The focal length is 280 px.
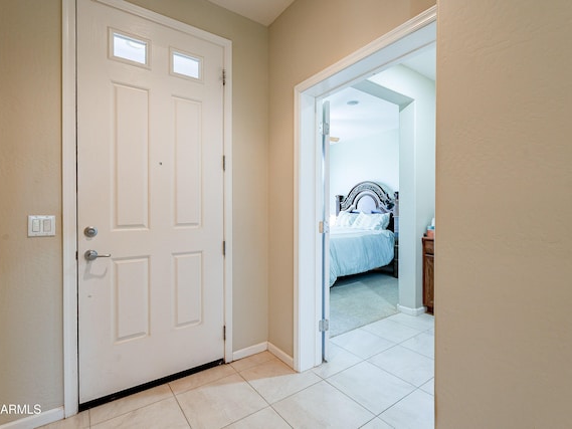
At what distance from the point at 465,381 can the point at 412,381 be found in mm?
1243

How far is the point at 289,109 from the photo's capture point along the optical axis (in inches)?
85.9

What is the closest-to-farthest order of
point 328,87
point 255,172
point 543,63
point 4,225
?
point 543,63
point 4,225
point 328,87
point 255,172

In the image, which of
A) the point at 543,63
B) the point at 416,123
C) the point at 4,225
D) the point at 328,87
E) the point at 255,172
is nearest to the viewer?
the point at 543,63

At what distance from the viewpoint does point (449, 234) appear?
3.16ft

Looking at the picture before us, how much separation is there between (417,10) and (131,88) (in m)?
1.72

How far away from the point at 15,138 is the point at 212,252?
4.27ft

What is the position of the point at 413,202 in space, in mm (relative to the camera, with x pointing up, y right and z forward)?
(138, 1462, 3130)

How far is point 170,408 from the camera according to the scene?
169 centimetres

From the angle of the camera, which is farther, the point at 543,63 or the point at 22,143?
the point at 22,143

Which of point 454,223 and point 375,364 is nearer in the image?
point 454,223

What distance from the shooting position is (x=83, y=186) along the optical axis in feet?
5.52

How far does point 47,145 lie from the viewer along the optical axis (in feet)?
5.21

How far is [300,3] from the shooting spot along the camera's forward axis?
6.75 feet

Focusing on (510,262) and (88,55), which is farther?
(88,55)

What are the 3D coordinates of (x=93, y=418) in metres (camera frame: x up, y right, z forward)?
(-1.18, -1.11, 1.61)

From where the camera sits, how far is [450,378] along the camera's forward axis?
944 millimetres

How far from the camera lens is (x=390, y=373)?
204 centimetres

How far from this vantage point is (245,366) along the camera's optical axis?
215 centimetres

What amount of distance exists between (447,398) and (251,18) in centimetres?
278

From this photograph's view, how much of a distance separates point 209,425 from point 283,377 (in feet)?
2.01

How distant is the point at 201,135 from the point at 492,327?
201 cm

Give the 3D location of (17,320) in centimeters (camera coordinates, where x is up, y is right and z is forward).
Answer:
(-57, -145, 151)
